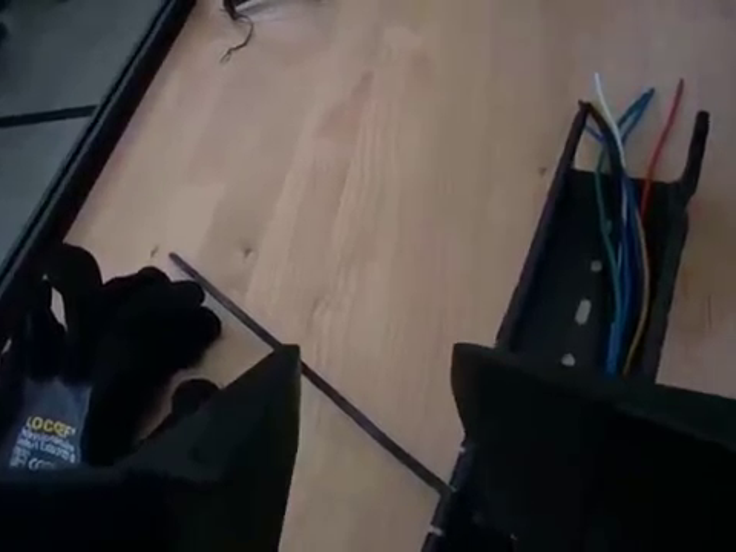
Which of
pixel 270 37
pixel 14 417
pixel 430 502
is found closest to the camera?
pixel 430 502

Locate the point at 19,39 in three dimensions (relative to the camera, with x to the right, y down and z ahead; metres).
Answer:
(-1.895, -1.289, 2.568)

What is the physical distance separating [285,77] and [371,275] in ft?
0.66

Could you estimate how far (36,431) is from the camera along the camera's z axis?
23.4 centimetres

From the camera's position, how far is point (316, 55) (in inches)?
15.12

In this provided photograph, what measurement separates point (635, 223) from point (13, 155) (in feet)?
7.95

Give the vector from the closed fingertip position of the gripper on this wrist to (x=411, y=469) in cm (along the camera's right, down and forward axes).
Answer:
(1.5, 6.2, 10.1)

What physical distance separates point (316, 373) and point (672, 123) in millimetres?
226

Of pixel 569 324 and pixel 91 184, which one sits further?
pixel 91 184

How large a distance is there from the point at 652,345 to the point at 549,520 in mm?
133

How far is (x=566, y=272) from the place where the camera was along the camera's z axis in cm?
23.9

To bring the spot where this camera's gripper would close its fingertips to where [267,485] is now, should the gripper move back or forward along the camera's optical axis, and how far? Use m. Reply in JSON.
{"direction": "back", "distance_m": 0.039}

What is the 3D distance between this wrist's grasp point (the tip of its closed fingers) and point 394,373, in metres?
0.13

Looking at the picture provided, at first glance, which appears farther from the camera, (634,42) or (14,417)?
(634,42)

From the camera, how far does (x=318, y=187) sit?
311mm

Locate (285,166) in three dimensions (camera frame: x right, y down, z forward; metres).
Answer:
(-0.055, -0.073, 0.328)

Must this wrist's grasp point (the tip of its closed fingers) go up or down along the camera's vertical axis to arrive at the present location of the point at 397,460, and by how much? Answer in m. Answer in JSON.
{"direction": "down", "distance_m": 0.060}

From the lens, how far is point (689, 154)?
25.0 cm

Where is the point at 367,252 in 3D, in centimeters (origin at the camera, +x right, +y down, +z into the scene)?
(-0.1, -1.3, 27.6)

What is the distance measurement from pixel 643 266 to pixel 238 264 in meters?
0.21

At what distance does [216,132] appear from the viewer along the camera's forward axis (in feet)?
1.20

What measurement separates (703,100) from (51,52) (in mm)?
2922

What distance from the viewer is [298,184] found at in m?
0.32

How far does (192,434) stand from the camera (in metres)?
0.06

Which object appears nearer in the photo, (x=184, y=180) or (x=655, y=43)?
(x=655, y=43)

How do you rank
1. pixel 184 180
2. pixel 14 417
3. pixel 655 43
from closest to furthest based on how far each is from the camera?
pixel 14 417 < pixel 655 43 < pixel 184 180

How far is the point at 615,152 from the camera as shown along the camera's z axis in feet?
0.86
